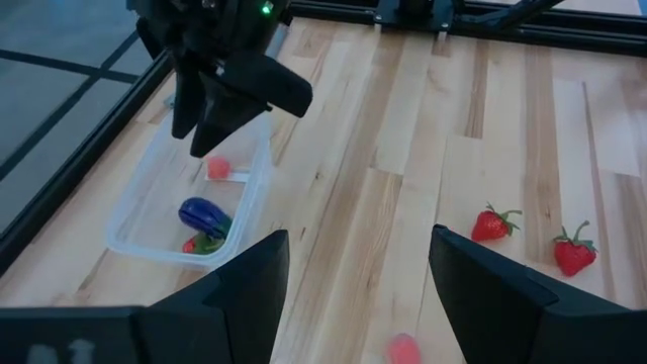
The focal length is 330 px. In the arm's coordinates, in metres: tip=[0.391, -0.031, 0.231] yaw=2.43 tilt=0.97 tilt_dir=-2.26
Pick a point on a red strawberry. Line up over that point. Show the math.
Red strawberry: pixel (576, 253)
Spot straight below the gripper: (344, 355)
Error right in the picture ≈ 0.224 m
Error up in the picture ≈ 0.081 m
Picture right, in the arm's axes = (cos(yaw), sin(yaw)) = (cos(2.43), sin(2.43)) = (-0.757, 0.653)
Picture up, in the arm's axes = (-sin(yaw), cos(yaw)) = (-0.653, -0.757)
Move = error right · picture right + error up · picture up = 0.224 · (-0.757, 0.653) + 0.081 · (-0.653, -0.757) = (-0.222, 0.085) m
New position = tip + move = (0.391, -0.031) + (-0.222, 0.085) = (0.169, 0.054) m
Length of the move = √((-0.222)² + 0.085²) = 0.238 m
Lined up before moving (within 0.02 m)? 0.238 ≥ 0.02, so no
